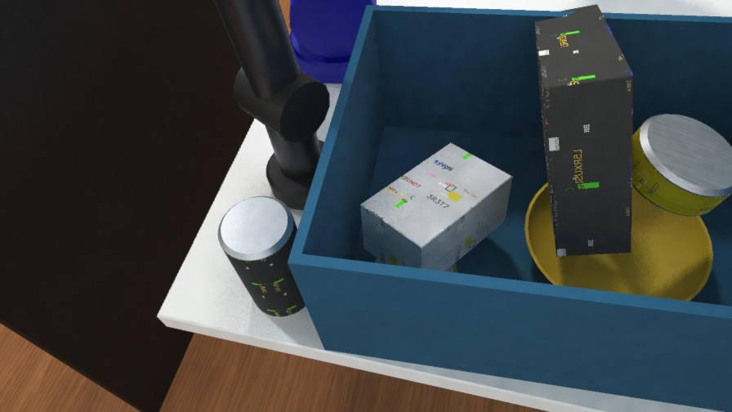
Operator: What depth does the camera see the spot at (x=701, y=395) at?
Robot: 44.2 centimetres
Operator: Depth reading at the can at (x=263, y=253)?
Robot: 45.2 centimetres
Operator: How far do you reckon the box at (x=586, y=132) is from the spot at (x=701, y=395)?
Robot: 23.7 centimetres
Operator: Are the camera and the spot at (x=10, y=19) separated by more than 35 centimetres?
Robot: yes
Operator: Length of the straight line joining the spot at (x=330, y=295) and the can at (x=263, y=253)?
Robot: 7.3 centimetres
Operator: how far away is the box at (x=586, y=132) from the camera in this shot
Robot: 40.0 centimetres
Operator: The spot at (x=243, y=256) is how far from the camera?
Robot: 45.3 centimetres
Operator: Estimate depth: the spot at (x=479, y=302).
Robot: 38.2 centimetres
